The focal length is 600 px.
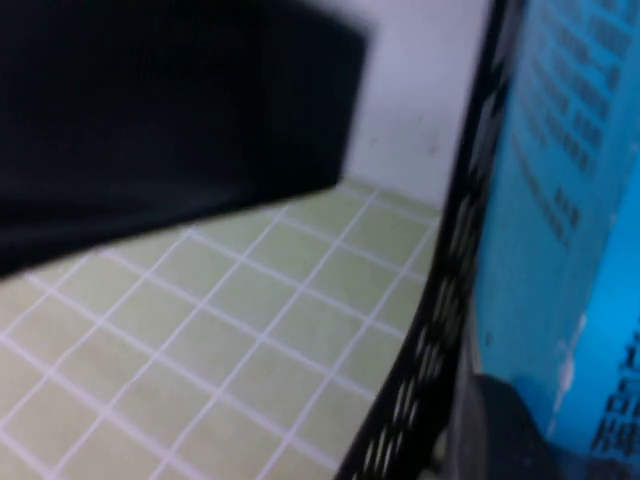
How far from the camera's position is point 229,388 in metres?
0.332

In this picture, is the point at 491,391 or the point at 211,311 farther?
the point at 211,311

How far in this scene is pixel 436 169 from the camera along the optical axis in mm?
378

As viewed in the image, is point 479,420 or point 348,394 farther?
point 348,394

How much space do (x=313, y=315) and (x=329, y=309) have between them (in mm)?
10

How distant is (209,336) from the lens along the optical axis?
354mm

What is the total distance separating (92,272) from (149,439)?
128 millimetres

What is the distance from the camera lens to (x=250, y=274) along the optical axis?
0.379 meters

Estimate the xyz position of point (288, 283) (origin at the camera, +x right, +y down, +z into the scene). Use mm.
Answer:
(-15, 23, 371)

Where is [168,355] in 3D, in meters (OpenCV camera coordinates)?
(-0.083, 0.063, 0.350)

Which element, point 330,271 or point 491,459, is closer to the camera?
point 491,459

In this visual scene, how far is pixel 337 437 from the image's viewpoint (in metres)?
0.309

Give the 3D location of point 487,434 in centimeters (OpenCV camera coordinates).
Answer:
(2.5, 2.7, 8.8)

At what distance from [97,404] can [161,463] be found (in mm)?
54

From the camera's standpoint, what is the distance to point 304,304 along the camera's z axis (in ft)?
1.180

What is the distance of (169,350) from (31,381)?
81 millimetres

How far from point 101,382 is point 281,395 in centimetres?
10.5

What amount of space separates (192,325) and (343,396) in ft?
0.335

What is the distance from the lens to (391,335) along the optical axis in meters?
0.341

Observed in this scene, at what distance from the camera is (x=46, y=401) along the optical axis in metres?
0.342

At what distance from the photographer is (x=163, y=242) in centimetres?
40.5
